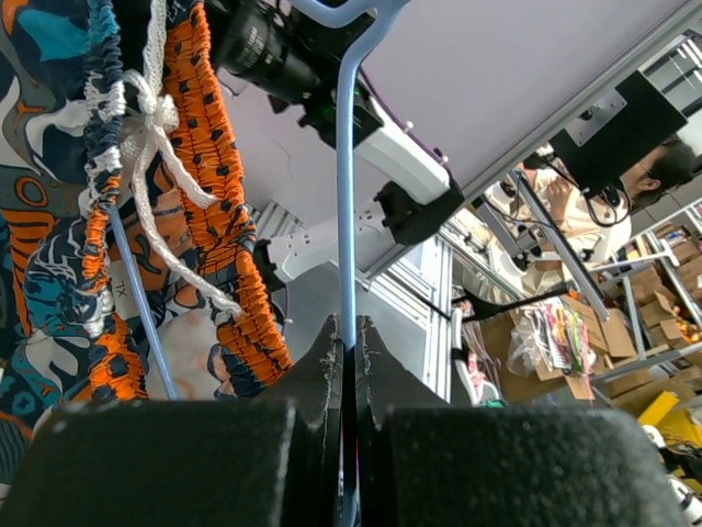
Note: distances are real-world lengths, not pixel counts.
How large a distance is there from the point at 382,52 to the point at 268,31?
446mm

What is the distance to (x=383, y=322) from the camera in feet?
3.33

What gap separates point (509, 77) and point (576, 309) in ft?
8.23

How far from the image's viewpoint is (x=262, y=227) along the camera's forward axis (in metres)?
0.93

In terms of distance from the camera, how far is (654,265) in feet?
13.28

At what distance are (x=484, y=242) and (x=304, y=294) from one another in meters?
0.94

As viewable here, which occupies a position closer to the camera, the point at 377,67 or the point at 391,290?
the point at 377,67

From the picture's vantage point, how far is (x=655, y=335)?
11.751ft

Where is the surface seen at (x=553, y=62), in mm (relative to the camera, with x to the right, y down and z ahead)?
(331, -333, 702)

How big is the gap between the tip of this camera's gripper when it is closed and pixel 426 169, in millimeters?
435

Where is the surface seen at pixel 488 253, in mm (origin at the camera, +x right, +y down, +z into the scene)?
(496, -37, 1570)

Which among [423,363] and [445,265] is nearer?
[423,363]

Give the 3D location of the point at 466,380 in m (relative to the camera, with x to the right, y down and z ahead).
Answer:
(0.286, 0.298, 1.076)

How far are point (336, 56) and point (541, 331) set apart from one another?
2.36 metres

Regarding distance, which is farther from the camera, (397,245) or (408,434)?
(397,245)

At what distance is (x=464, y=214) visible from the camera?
65.28 inches

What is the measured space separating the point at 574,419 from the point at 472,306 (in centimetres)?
207.9

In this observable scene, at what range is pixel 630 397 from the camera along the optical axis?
372.8 cm

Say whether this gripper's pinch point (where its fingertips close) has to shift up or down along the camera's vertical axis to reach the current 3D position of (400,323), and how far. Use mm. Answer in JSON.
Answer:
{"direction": "down", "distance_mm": 131}

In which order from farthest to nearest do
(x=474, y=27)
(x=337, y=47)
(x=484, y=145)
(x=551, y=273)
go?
(x=551, y=273) → (x=484, y=145) → (x=474, y=27) → (x=337, y=47)

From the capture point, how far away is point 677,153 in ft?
4.61

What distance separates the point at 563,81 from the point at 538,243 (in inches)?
13.48

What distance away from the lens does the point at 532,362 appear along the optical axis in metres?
2.39

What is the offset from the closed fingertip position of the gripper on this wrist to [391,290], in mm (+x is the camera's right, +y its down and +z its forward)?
(97, 53, 952)

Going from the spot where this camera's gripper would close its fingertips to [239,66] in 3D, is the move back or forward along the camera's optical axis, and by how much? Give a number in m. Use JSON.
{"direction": "forward", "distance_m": 0.205}

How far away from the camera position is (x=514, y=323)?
8.319 feet

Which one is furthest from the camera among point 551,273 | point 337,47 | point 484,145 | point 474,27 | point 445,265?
point 551,273
